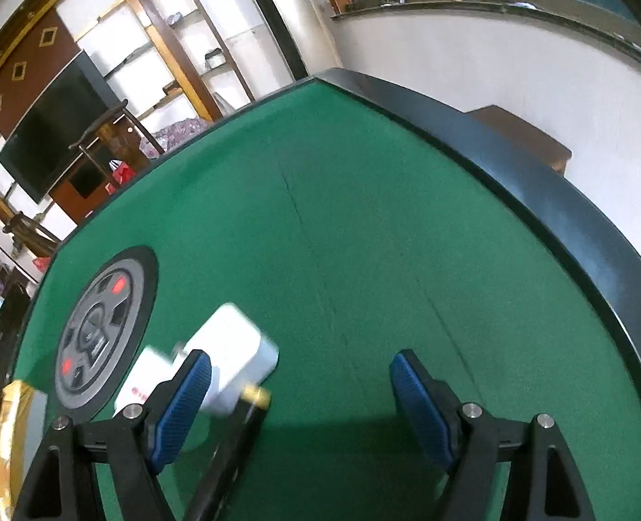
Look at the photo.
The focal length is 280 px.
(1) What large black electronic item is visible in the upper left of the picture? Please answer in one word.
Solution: Television
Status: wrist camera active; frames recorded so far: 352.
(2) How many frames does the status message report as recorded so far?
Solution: 352 frames
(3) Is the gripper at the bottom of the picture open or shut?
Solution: It is open.
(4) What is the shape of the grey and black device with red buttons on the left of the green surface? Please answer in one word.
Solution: Round
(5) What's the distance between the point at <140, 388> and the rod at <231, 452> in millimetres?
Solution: 61
